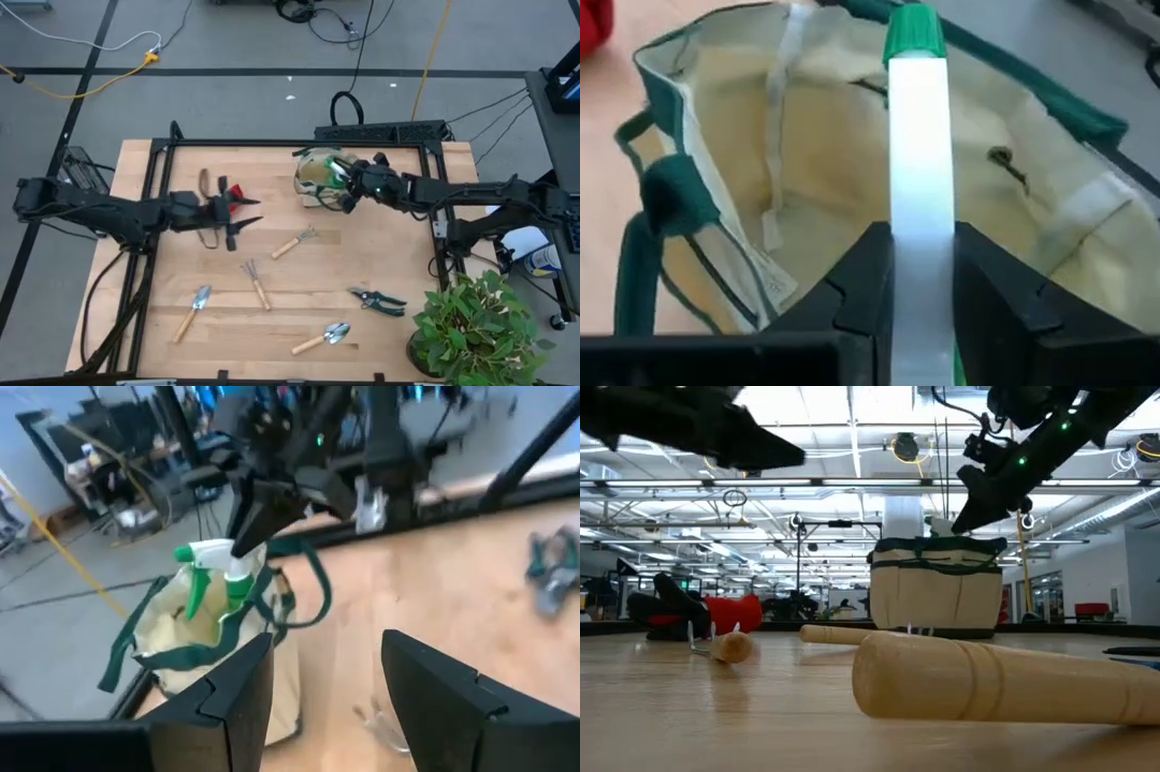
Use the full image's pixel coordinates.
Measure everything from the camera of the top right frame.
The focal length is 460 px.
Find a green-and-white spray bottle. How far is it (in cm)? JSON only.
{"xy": [915, 174], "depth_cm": 10.1}
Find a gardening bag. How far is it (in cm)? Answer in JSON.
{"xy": [771, 146], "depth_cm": 23.3}
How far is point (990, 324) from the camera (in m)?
0.07
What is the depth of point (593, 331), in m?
0.24
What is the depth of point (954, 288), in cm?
9.3
